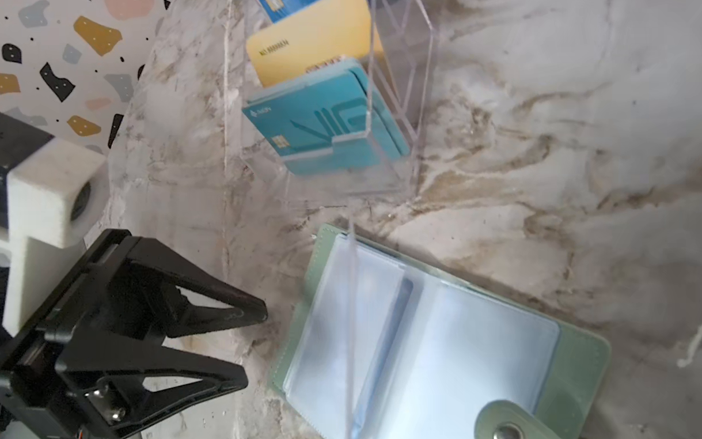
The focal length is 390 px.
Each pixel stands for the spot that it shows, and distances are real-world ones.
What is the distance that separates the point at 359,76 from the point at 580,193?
0.108m

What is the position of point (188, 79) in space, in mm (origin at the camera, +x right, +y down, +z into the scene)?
(-179, -141, 439)

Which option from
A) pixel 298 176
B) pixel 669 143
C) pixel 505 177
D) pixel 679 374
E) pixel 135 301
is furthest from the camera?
pixel 298 176

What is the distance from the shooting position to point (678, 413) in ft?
0.413

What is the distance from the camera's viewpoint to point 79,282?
0.641ft

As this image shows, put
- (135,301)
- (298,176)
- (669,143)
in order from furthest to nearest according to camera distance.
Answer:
(298,176) → (135,301) → (669,143)

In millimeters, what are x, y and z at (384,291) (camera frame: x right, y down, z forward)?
(17, 35, 195)

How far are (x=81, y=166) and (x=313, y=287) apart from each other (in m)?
0.129

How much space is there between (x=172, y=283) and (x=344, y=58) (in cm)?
15.6

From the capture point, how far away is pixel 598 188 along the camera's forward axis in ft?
0.525

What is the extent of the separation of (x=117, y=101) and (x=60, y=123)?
0.082 m

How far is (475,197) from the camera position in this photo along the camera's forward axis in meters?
0.192

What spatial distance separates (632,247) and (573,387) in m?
0.054

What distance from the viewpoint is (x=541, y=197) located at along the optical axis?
0.567ft

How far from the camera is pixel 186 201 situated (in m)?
0.377

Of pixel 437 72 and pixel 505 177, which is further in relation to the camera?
pixel 437 72

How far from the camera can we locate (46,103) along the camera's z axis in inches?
21.88

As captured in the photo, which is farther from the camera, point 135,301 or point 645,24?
point 135,301

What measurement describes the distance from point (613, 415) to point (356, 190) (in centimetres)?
15.6

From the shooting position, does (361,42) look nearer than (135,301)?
Yes

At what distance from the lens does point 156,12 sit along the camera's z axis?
586 millimetres

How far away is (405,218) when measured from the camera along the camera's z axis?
214 millimetres

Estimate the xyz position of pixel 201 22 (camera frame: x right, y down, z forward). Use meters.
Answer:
(-0.167, -0.204, 0.452)
